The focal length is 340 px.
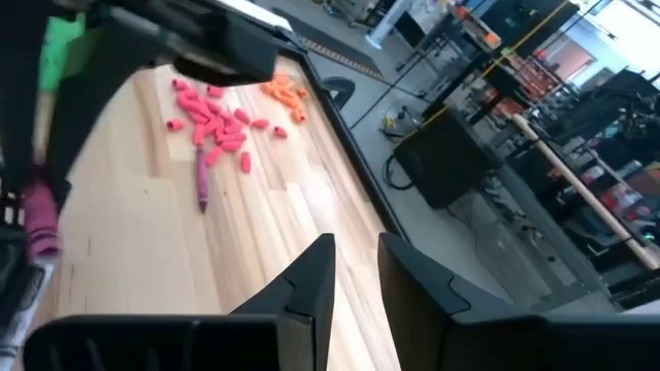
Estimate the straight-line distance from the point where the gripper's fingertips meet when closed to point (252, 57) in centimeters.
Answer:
12.7

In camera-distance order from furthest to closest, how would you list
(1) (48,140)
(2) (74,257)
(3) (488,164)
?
(3) (488,164), (2) (74,257), (1) (48,140)

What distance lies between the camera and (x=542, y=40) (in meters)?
2.34

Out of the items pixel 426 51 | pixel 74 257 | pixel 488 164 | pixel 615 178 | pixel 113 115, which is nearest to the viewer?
pixel 74 257

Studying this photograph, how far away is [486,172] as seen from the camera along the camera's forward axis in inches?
88.42

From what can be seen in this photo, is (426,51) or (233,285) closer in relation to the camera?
(233,285)

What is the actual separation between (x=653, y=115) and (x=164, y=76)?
333.6 centimetres

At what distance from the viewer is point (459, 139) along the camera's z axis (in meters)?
2.29

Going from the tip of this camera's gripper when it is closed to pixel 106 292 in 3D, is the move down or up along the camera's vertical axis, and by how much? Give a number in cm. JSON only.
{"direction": "down", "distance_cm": 5.7}

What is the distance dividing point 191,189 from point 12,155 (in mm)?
212

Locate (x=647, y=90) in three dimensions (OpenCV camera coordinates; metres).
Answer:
(2.395, -0.742, 2.492)

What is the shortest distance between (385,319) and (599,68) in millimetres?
3278

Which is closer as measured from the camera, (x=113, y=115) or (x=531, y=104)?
(x=113, y=115)

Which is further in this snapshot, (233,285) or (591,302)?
(591,302)

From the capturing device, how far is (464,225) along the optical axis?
271.2 cm

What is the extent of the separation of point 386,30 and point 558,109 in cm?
255.7

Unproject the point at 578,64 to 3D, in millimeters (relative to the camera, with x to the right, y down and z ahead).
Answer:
(2034, -1016, 2698)

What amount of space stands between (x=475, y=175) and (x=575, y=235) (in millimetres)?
959

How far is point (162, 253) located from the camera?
0.28 meters

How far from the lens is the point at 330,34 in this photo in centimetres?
368.6

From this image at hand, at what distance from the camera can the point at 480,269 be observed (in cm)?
239.5

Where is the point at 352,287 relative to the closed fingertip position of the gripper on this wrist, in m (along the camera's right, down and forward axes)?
(0.016, 0.097, 0.280)

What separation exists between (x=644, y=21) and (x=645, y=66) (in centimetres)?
37.2

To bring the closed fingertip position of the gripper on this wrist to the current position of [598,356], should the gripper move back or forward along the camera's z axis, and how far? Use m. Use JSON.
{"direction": "back", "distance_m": 0.073}

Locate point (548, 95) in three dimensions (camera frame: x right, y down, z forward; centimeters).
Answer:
(177.0, -75.5, 267.5)

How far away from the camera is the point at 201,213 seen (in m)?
0.33

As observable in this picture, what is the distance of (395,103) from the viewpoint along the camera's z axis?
11.837ft
